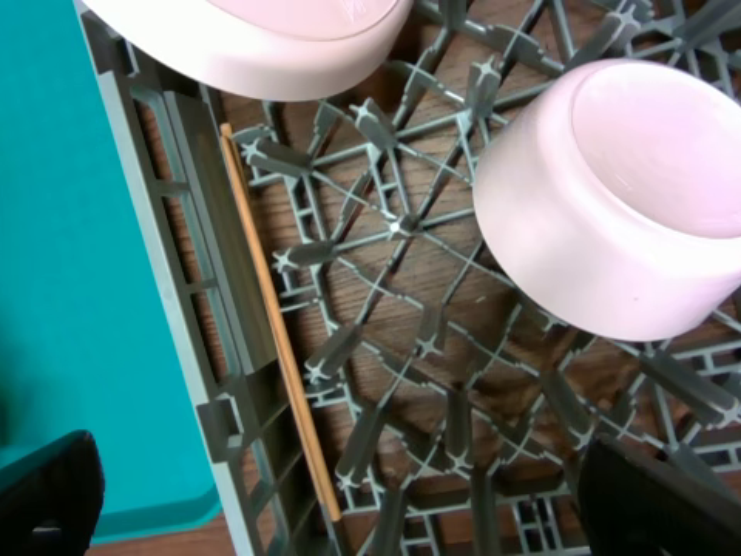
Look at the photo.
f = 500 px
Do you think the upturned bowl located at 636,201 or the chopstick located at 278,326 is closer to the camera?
The upturned bowl

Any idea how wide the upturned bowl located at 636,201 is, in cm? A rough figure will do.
11 centimetres

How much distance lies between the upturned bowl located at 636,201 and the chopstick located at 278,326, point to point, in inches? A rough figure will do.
8 inches

